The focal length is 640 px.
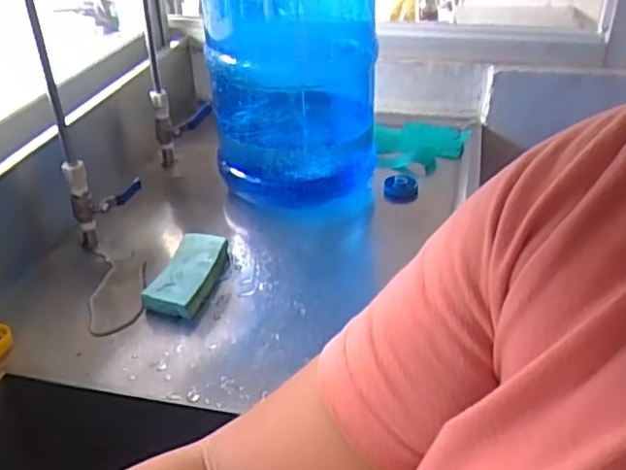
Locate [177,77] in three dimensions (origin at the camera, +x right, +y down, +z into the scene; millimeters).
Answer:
(-277, -321, 1309)

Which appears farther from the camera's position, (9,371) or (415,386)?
(9,371)

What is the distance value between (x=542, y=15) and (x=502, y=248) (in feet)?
6.005

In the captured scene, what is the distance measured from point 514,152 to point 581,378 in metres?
1.105

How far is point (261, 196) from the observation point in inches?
40.17

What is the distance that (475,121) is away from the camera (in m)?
1.256

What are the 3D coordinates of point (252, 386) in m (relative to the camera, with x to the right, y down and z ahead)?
(-0.065, 0.164, 0.697)

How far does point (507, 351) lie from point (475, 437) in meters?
0.034

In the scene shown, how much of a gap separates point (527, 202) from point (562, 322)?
5.0 centimetres

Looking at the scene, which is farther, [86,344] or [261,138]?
[261,138]

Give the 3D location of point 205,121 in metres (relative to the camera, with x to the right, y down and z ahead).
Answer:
(-0.195, -0.205, 1.166)

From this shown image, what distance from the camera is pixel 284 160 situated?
100.0 cm

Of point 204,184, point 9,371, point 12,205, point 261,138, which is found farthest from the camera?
point 204,184

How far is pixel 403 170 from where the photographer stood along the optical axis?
109.0 centimetres

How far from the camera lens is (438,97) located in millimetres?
1263

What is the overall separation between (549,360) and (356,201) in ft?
2.630

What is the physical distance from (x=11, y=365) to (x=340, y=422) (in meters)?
0.588

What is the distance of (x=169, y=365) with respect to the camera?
0.727 m

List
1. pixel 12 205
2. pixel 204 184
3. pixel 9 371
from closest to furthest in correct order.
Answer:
pixel 9 371 → pixel 12 205 → pixel 204 184

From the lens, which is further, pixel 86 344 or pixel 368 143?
pixel 368 143

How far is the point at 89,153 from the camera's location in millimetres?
1067

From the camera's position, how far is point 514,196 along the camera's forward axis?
0.821 ft

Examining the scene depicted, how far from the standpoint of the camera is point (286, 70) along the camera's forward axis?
0.920 metres
